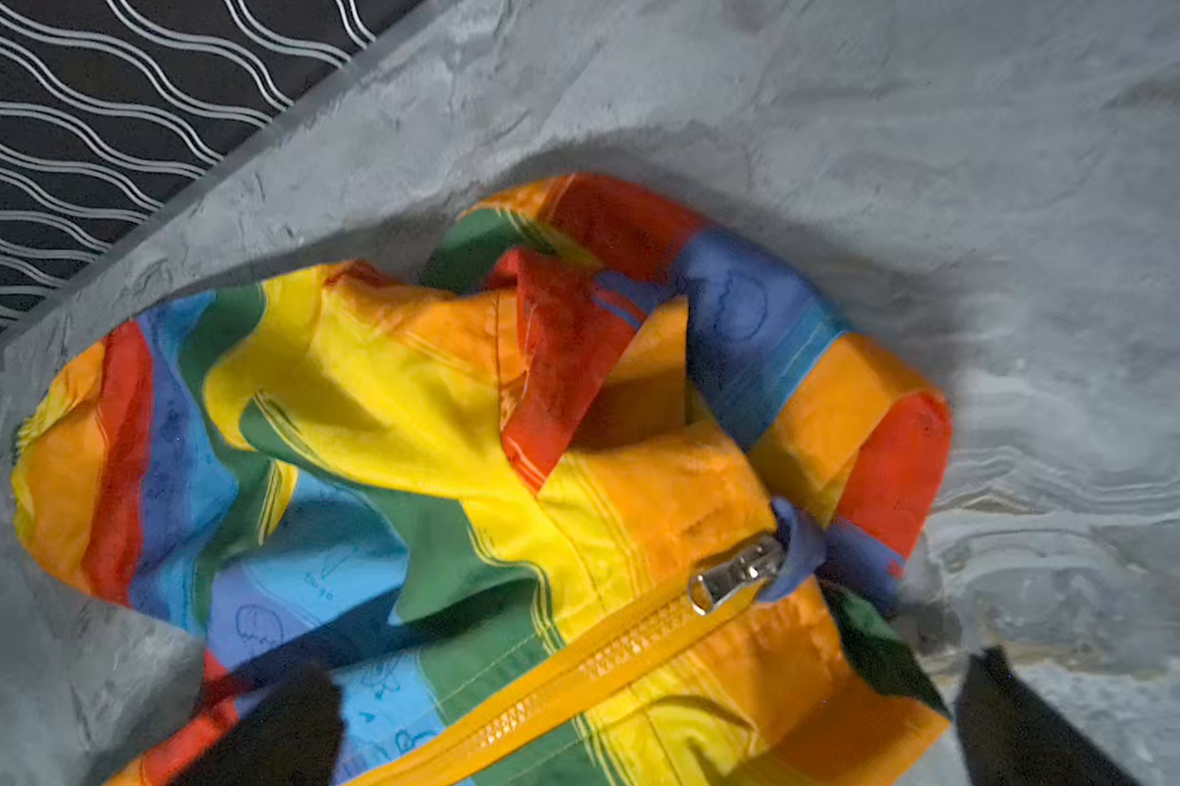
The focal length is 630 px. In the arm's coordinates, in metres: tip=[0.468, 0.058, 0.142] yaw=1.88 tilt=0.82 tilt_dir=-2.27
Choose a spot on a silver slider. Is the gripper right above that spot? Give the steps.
Silver slider: at (736, 570)
Where the gripper would land: (810, 593)
Gap right in the picture ~ -0.017 m
Gap up in the picture ~ 0.006 m
Picture right, in the arm's axes = (cos(yaw), sin(yaw)) = (cos(1.88), sin(1.88)) = (-0.304, 0.953)
Picture up, in the arm's axes = (-sin(yaw), cos(yaw)) = (-0.953, -0.304)
Move = gap right * picture right + gap up * picture up = -0.017 * (-0.304, 0.953) + 0.006 * (-0.953, -0.304) = (-0.001, -0.018) m
Target = tip + move = (0.468, 0.058) + (-0.001, -0.018) = (0.467, 0.040) m
Length of the move = sqrt((-0.001)**2 + (-0.018)**2) = 0.018 m
Lined up (within 0.02 m)? 0.018 < 0.02, so yes
